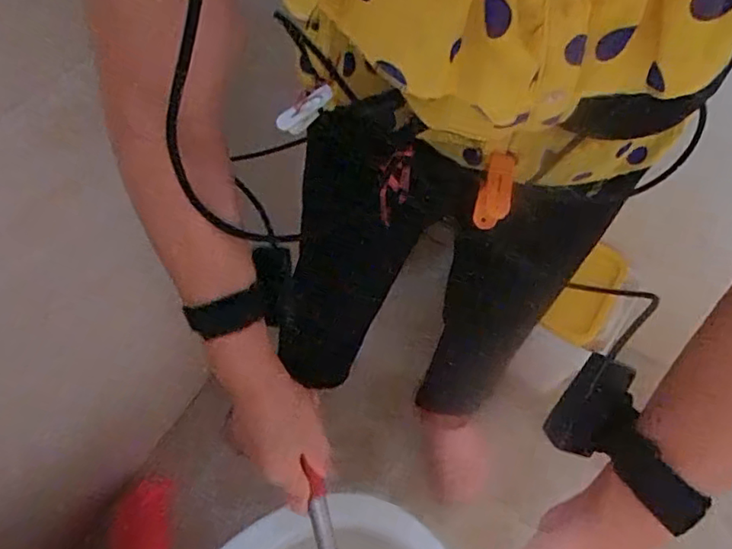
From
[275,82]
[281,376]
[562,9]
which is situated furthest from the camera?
[275,82]

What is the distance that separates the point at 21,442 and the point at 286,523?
1.089 feet

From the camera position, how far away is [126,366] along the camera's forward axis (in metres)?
0.805

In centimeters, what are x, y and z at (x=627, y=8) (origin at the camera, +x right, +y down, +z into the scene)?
(11.0, -11.2, 23.7)

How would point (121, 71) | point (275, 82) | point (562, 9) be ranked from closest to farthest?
point (562, 9) < point (121, 71) < point (275, 82)

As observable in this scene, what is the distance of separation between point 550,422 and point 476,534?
0.787m

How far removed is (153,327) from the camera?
823mm

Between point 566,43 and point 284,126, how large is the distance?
1.026 feet

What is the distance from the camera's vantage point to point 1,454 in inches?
25.99

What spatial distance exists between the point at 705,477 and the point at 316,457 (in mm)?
293

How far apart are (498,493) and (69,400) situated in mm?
791

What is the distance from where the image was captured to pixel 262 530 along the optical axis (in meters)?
0.691

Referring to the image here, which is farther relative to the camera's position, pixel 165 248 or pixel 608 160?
pixel 608 160

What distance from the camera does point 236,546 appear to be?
677mm

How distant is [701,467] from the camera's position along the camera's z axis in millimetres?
315

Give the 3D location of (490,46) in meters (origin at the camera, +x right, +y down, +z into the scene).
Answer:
(0.057, -0.105, 0.258)

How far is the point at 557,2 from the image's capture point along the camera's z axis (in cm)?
23.6

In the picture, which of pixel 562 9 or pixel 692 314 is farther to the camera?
pixel 692 314

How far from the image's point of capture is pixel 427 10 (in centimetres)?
25.3

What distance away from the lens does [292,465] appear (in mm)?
480

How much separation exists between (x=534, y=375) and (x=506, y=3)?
107.5cm

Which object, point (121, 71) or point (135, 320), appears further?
point (135, 320)

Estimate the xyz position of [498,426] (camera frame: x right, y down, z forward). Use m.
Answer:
(0.278, 0.318, 1.182)
